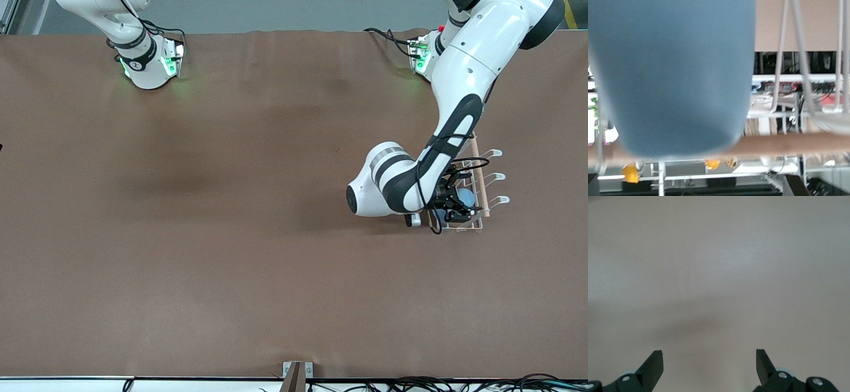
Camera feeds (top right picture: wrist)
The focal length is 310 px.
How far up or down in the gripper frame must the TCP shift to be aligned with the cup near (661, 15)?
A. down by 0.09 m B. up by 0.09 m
B.
